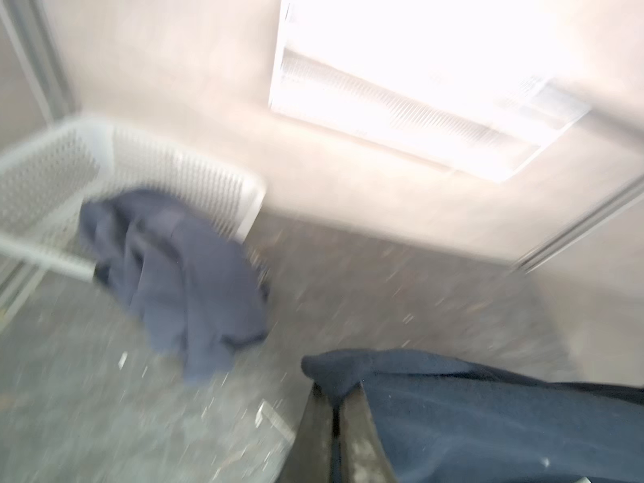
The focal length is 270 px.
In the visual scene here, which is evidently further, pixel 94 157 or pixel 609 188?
pixel 609 188

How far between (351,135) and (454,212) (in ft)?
1.159

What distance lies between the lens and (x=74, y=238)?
0.486 metres

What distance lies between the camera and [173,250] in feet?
1.241

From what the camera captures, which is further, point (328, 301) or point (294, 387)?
point (328, 301)

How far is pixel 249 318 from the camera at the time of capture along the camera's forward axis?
399 millimetres

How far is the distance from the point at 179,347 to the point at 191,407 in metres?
0.094

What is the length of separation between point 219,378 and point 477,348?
20.91 inches

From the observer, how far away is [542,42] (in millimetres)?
411

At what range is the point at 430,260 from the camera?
2.358 feet

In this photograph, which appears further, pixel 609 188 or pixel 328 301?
pixel 609 188

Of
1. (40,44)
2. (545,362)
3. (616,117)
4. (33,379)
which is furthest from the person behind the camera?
(545,362)

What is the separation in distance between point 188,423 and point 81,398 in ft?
0.450

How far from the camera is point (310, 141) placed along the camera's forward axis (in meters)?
0.549

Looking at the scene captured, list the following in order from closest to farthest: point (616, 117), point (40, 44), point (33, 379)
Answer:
point (33, 379) → point (40, 44) → point (616, 117)

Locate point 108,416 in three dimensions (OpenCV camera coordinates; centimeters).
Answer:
(-27.2, 20.9, 36.9)

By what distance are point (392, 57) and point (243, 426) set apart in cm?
54.2

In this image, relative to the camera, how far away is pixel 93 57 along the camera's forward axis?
45.2 cm

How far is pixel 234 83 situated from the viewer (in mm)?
471

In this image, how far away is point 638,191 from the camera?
1.959ft

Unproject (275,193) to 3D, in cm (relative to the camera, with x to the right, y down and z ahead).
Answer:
(-10.7, -10.7, 64.5)

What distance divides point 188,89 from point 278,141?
6.74 inches

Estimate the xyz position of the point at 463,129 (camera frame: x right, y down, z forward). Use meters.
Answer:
(0.259, -0.193, 0.475)
